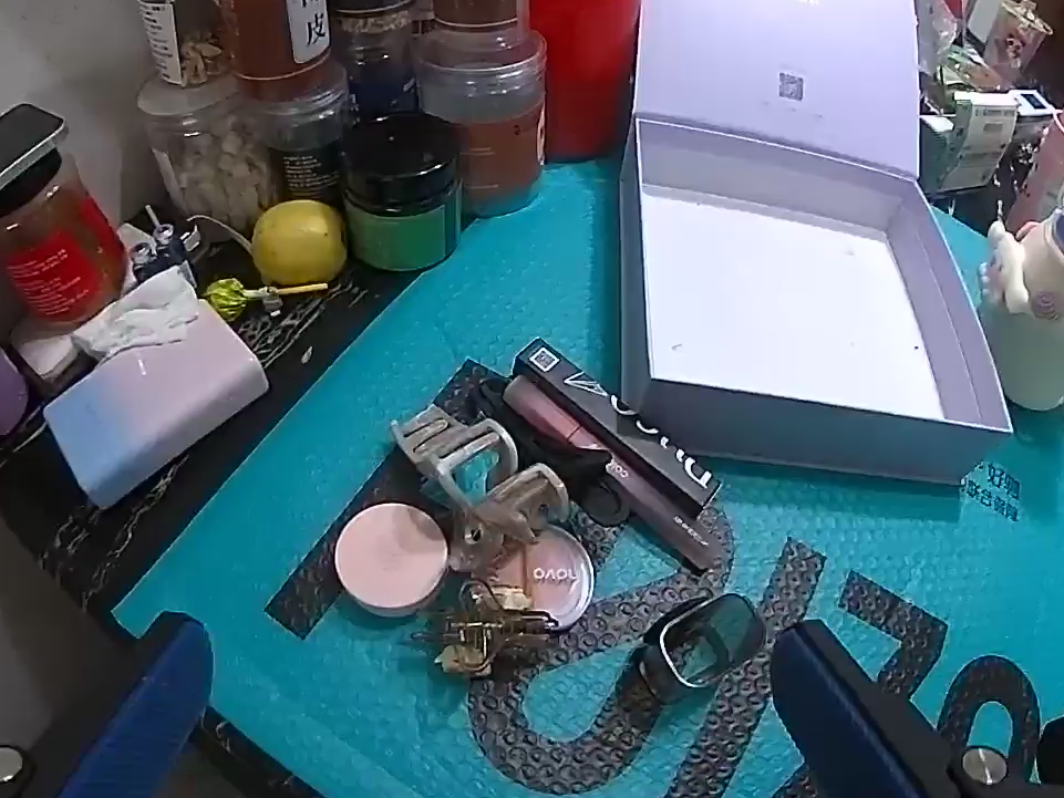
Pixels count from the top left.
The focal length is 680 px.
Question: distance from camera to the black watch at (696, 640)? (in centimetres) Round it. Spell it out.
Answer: twenty-nine centimetres

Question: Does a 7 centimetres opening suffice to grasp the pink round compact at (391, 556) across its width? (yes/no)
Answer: yes

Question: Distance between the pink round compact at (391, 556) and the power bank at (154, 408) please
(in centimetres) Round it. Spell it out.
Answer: fifteen centimetres

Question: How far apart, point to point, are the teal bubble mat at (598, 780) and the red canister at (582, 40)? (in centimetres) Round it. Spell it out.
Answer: forty-three centimetres

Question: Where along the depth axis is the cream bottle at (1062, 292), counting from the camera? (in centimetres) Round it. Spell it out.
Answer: twenty-nine centimetres

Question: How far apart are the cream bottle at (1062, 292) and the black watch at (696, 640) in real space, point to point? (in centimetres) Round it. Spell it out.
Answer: thirty-one centimetres

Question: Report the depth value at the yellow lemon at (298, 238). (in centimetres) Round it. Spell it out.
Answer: thirty-seven centimetres

